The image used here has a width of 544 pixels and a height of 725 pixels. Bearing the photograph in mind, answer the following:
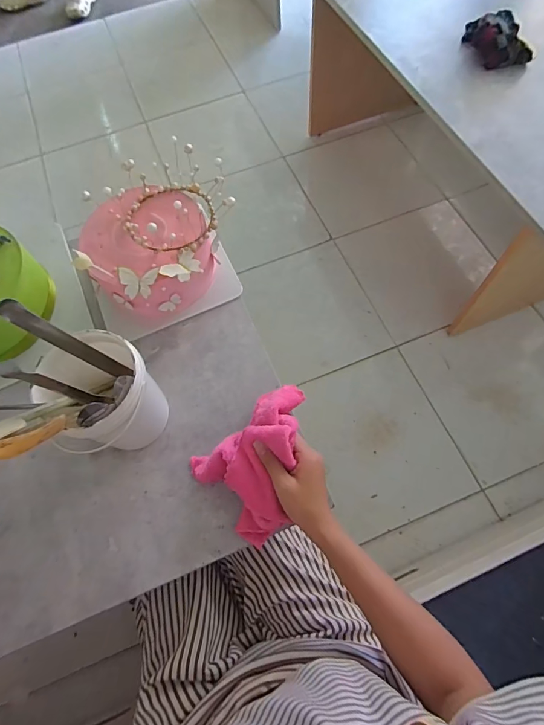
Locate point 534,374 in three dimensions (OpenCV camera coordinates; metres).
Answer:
(0.669, 0.032, 1.009)

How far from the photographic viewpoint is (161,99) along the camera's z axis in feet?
5.190

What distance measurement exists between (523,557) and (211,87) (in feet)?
5.930

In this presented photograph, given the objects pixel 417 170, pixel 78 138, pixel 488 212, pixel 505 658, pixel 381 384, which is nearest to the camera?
pixel 505 658

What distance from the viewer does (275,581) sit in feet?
1.658

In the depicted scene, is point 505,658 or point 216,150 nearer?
point 505,658

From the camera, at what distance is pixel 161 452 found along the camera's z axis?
1.682ft

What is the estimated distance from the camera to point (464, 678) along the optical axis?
0.362 m

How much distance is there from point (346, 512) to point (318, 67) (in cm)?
129.0

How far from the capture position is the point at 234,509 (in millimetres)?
476

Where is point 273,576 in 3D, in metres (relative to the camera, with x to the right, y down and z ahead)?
(0.002, 0.275, 0.508)

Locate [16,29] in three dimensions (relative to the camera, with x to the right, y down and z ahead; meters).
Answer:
(-1.191, -1.555, 1.843)

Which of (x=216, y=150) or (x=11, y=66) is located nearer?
(x=216, y=150)

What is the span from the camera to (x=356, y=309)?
1.116 meters

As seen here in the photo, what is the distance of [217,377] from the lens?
0.550 m

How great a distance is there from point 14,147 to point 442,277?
158.4cm

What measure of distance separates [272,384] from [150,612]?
0.337 m

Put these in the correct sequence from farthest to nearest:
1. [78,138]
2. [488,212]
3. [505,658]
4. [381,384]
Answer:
[78,138] → [488,212] → [381,384] → [505,658]

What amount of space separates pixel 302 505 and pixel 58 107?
1.856m

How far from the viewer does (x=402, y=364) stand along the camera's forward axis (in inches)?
41.18

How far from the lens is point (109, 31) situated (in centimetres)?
172.3

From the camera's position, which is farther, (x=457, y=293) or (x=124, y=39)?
(x=124, y=39)

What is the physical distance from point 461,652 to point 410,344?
78.8 cm
